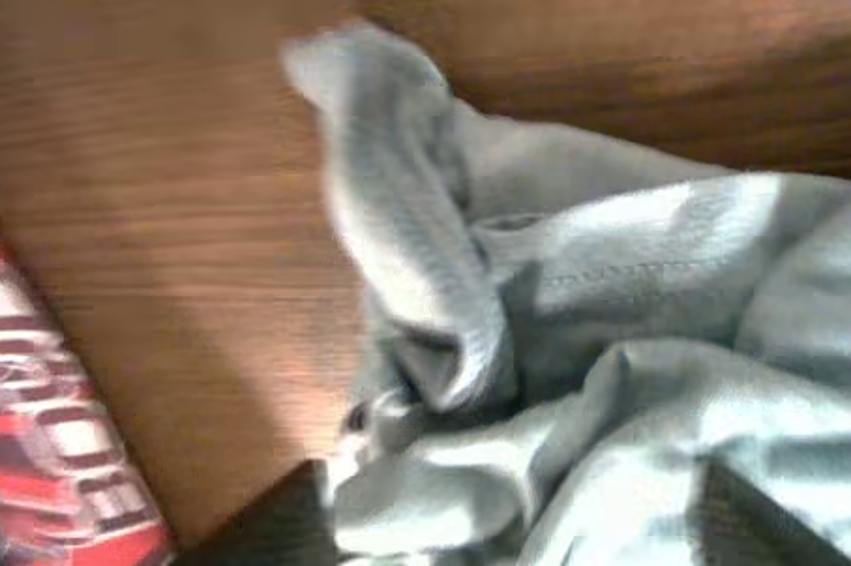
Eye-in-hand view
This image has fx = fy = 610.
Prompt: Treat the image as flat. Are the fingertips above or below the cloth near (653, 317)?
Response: The fingertips appear below the cloth near (653, 317) in the image.

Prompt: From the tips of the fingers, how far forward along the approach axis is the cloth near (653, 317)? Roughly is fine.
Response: About 3cm along the axis.

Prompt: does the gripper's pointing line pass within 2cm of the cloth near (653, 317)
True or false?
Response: false

